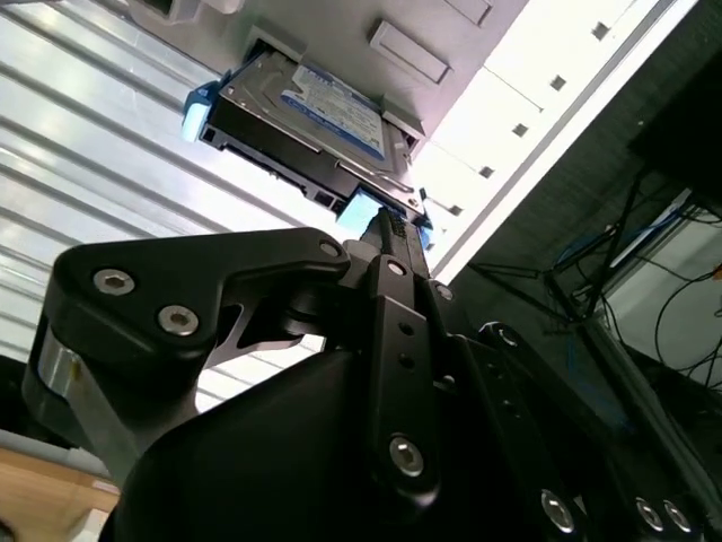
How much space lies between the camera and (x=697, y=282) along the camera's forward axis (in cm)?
124.3

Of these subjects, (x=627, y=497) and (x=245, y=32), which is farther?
(x=245, y=32)

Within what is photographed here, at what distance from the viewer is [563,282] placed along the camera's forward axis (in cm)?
132.3

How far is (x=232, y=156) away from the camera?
1.139 feet

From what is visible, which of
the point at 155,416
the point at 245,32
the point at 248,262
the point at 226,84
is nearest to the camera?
the point at 155,416

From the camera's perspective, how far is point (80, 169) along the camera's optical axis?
351 millimetres

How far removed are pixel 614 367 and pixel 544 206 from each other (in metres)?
0.457

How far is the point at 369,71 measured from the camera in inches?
12.01

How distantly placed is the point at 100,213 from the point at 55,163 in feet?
0.163

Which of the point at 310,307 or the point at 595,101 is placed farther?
the point at 595,101

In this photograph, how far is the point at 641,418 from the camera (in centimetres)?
98.6

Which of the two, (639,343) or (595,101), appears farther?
(639,343)

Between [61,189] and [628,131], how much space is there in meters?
1.226

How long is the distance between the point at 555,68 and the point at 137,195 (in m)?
0.335

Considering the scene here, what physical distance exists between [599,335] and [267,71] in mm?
1086

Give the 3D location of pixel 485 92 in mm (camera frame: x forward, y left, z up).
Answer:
(321, -91, 126)

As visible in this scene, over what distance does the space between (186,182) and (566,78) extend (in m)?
0.297

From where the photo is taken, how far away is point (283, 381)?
7.9cm

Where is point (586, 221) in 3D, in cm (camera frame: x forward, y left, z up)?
(126.2, -64.3, 12.9)

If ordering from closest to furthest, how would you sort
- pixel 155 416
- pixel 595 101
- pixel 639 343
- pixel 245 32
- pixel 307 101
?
pixel 155 416
pixel 307 101
pixel 245 32
pixel 595 101
pixel 639 343

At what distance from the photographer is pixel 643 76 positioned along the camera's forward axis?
1044 mm

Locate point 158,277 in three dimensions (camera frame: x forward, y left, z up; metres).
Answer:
(0.082, 0.037, -0.002)

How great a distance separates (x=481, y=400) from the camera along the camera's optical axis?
0.086 meters
